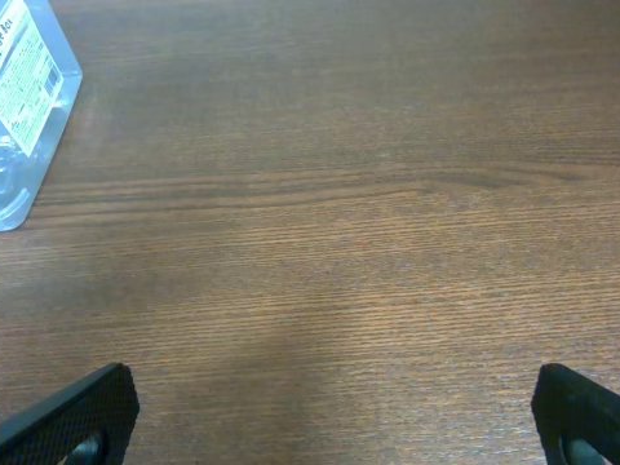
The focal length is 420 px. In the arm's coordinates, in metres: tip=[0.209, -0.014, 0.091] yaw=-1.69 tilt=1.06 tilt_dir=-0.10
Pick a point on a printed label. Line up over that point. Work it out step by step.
Printed label: at (13, 66)
Going straight down, the gripper lands at: (335, 455)
Error right in the picture ≈ -0.186 m
Error up in the picture ≈ 0.188 m
Picture right, in the arm's axes = (cos(yaw), sin(yaw)) = (cos(-1.69), sin(-1.69)) = (-0.119, -0.993)
Picture up, in the arm's axes = (-sin(yaw), cos(yaw)) = (0.993, -0.119)
Move = error right × picture right + error up × picture up = -0.186 × (-0.119, -0.993) + 0.188 × (0.993, -0.119) = (0.209, 0.162) m
New position = tip + move = (0.209, -0.014) + (0.209, 0.162) = (0.418, 0.148) m
Distance to move = √(0.209² + 0.162²) = 0.264 m
Lined up before the move (within 0.02 m)? 0.264 ≥ 0.02, so no
